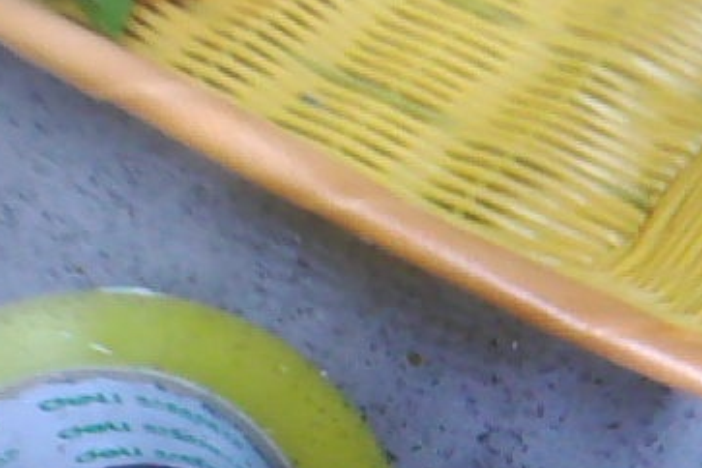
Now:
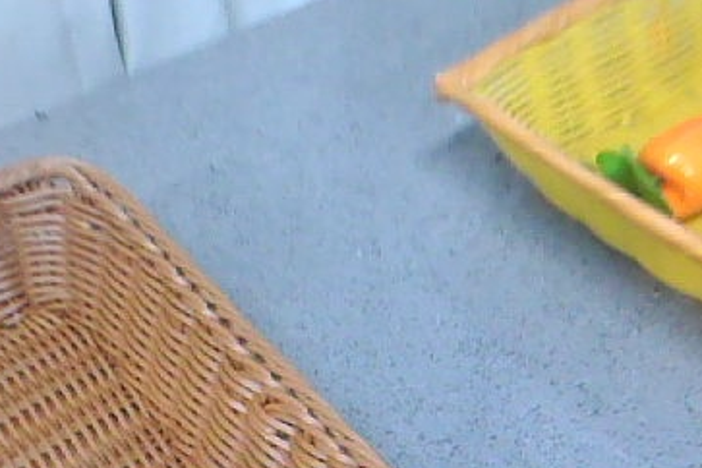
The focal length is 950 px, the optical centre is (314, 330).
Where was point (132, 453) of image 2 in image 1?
out of view
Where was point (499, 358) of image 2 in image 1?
out of view
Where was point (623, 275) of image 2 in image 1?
[102, 111]
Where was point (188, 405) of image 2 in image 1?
out of view
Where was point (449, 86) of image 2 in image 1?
out of view
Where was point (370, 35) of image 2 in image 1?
out of view
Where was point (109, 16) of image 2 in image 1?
out of view
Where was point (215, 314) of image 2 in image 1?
out of view
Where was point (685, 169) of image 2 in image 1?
out of view
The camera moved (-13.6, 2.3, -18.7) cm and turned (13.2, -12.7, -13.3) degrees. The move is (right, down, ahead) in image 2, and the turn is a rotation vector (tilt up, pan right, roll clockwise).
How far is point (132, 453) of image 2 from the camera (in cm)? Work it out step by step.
Same point in image 1: out of view, so can't triangulate
Depth ≈ 38.2 cm
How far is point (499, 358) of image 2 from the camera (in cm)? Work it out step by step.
Same point in image 1: out of view, so can't triangulate
Depth ≈ 42.4 cm
